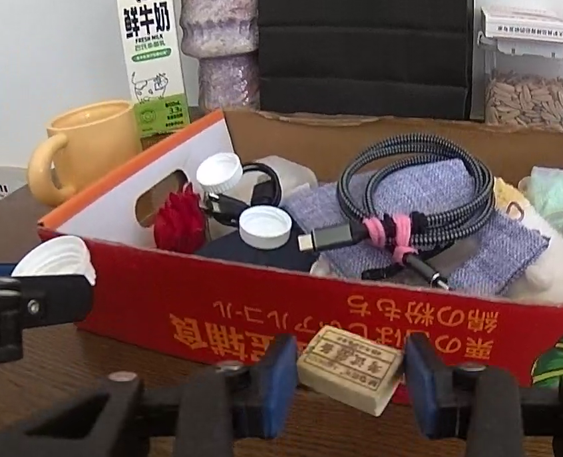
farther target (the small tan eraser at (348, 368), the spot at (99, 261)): the spot at (99, 261)
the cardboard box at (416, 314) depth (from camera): 18.3 centimeters
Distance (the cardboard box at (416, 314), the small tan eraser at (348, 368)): 5.9 centimeters
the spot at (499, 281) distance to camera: 21.9 centimeters
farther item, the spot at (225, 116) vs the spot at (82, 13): the spot at (82, 13)
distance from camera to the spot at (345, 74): 55.9 centimeters
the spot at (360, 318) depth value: 19.5 centimeters
